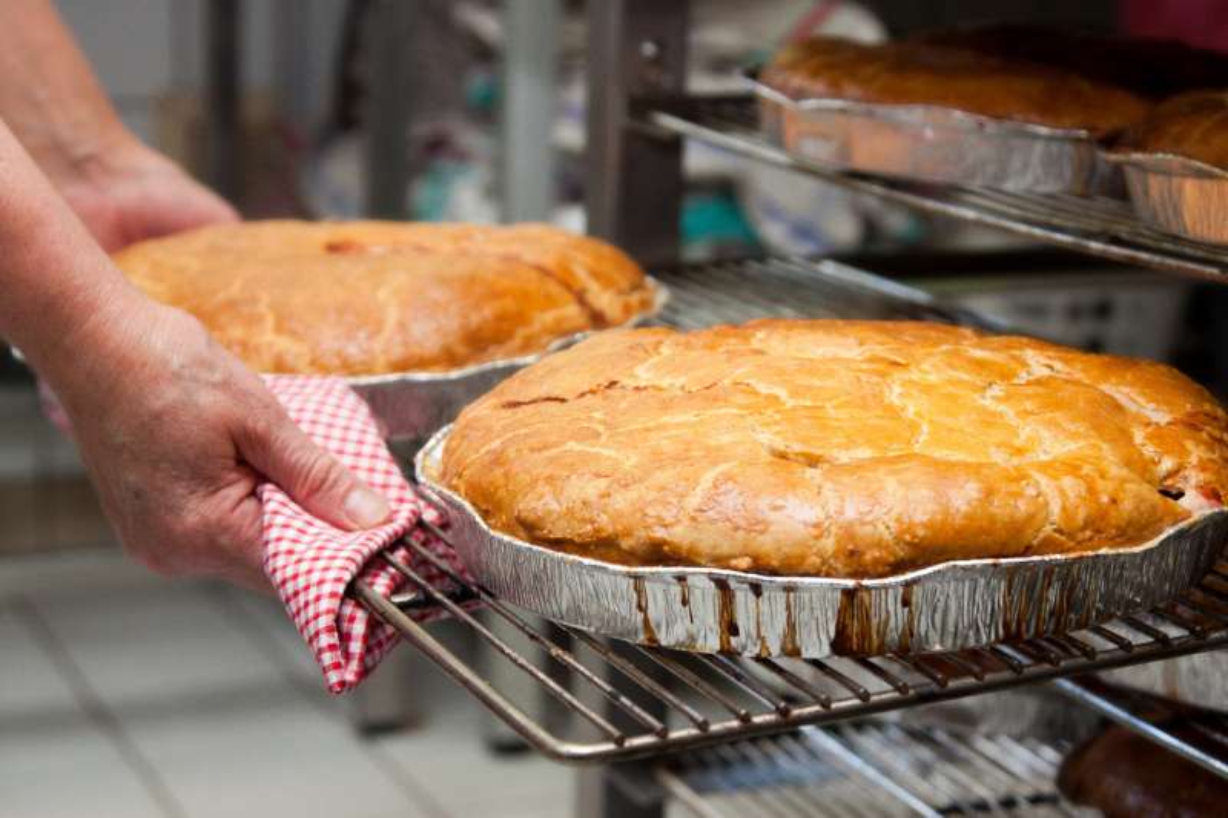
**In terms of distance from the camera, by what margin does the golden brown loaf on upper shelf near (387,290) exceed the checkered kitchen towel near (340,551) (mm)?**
192 millimeters.

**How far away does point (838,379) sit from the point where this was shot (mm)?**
1056 millimeters.

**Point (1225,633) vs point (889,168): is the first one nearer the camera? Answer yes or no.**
Yes.

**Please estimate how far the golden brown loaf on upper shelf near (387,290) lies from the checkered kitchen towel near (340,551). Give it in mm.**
225 millimeters.

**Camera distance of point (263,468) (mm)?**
1094 millimeters.

